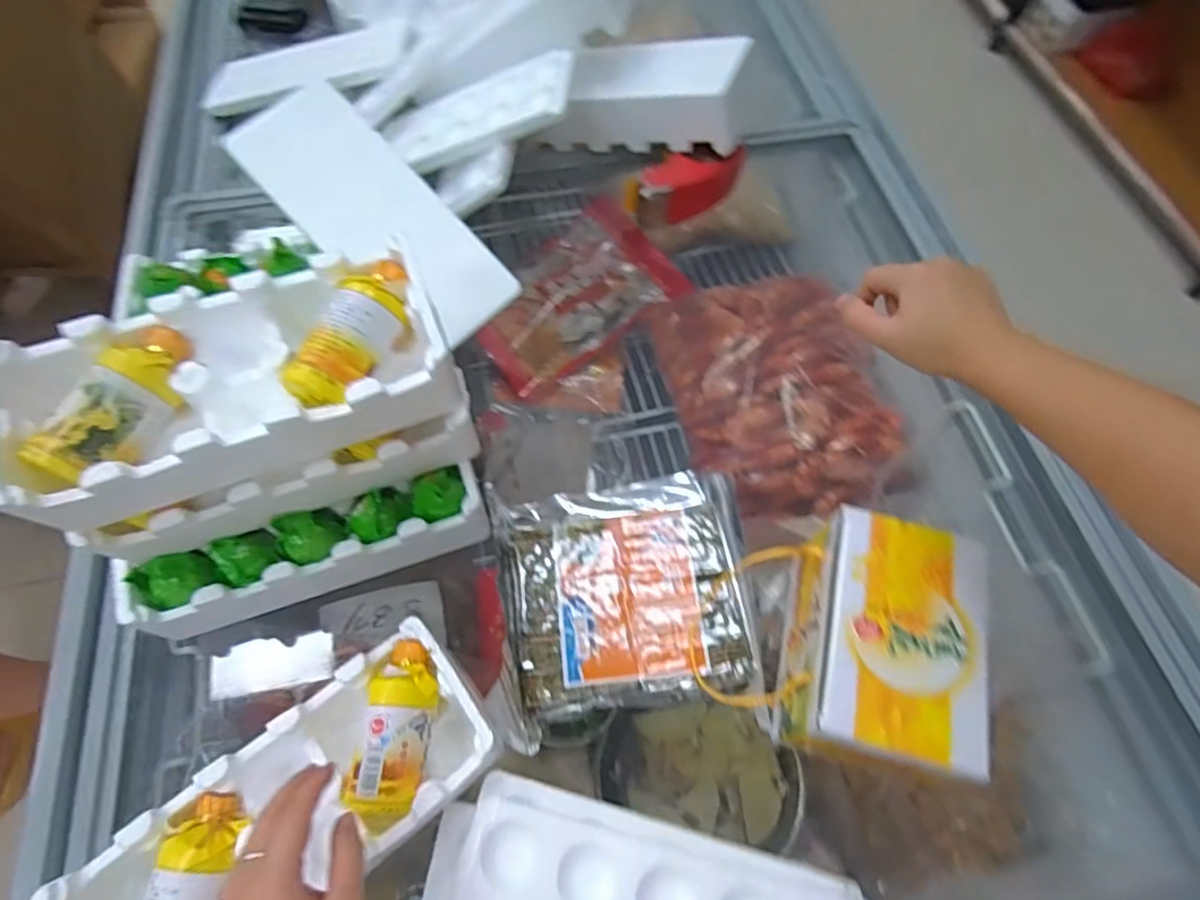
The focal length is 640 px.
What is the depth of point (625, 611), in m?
0.55
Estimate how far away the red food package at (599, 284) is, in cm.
99.1
